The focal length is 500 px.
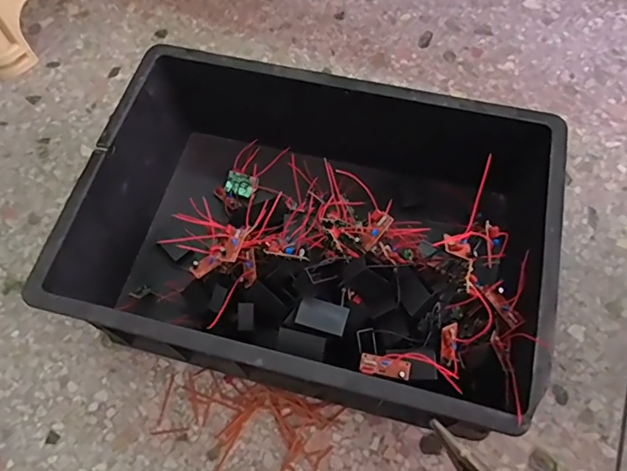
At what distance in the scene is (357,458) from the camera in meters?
0.585

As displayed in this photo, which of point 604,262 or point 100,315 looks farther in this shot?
point 604,262

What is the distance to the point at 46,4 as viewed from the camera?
3.103 feet

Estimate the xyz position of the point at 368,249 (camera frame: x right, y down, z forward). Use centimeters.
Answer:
(5.6, 1.5, 50.3)

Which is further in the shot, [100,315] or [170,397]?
[170,397]

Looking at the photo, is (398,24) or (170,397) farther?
(398,24)

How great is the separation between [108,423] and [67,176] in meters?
0.389

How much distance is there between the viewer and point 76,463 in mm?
595

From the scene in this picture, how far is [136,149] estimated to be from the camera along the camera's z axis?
2.052 ft

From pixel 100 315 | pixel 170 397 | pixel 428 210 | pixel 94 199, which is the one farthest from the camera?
pixel 428 210

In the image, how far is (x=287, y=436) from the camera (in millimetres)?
596

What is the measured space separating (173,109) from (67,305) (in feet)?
1.096

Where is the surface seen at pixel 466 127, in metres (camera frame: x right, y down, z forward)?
(0.189, -0.132, 0.610)

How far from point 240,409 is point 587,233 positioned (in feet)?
1.733

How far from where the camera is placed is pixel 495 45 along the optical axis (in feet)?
2.823

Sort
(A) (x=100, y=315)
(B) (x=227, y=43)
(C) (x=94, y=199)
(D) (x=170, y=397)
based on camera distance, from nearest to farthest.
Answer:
(A) (x=100, y=315) < (C) (x=94, y=199) < (D) (x=170, y=397) < (B) (x=227, y=43)

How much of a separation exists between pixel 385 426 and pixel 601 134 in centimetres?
55.4

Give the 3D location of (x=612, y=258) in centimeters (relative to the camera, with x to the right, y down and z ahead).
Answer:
(40.8, 3.2, 67.6)

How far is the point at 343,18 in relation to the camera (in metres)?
0.899

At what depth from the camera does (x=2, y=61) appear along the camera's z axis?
2.786ft

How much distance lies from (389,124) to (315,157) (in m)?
0.143

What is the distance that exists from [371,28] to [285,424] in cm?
67.8

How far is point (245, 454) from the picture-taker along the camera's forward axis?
0.588 metres
